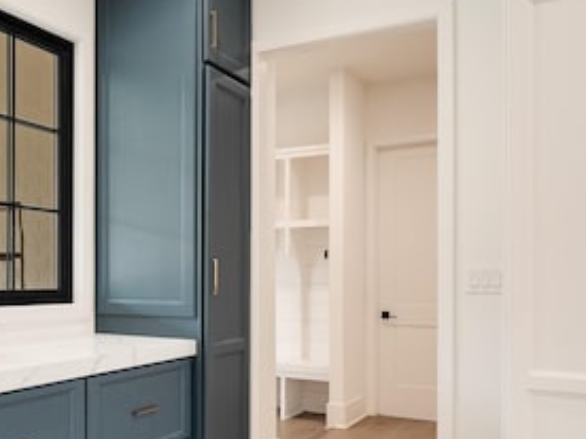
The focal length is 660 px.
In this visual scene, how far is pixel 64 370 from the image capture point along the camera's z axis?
2.03m

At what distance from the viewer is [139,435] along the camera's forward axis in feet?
7.91

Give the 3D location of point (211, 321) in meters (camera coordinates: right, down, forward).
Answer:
(-0.37, 0.45, 2.87)

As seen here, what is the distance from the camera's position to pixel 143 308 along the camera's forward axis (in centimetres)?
294

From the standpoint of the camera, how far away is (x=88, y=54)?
3.11m

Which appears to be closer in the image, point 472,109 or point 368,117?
point 472,109

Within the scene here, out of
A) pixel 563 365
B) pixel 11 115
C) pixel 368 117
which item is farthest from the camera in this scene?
pixel 368 117

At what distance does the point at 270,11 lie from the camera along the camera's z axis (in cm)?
335

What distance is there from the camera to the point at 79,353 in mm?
2207

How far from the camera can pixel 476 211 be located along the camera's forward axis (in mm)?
2901

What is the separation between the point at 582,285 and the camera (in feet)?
6.94

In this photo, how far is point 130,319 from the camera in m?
2.97

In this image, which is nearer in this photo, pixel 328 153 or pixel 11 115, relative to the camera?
pixel 11 115

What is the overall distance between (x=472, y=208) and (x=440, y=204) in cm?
13

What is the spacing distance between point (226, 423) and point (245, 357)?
35cm

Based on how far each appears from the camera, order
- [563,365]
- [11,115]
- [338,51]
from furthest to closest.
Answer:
[338,51], [11,115], [563,365]

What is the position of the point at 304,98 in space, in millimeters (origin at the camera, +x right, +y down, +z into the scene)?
(52, -977, 5645)

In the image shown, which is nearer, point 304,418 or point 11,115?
point 11,115

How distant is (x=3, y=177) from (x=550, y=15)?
210 centimetres

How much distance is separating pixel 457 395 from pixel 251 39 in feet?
6.32

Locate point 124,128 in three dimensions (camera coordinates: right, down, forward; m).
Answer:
(-0.80, -0.43, 3.06)

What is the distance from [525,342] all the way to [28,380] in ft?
5.04

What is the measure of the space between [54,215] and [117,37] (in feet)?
2.93
